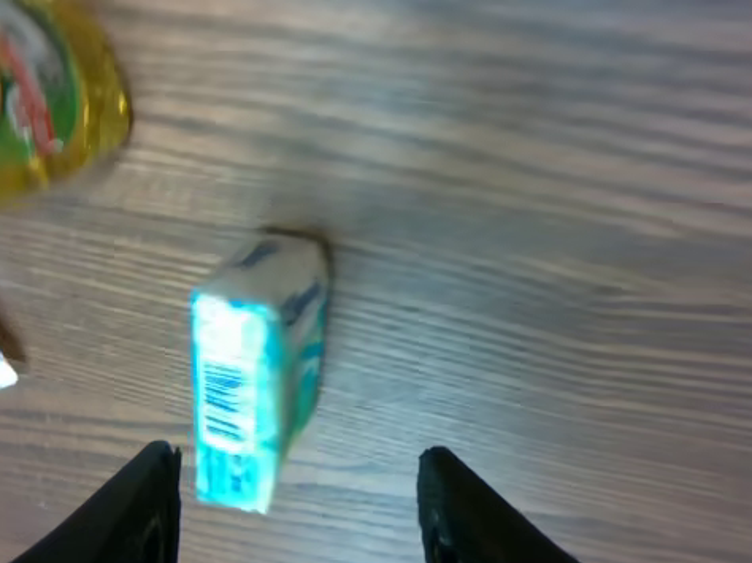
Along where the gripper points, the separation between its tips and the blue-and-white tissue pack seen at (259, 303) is 43 millimetres.
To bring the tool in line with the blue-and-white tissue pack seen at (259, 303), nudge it left.
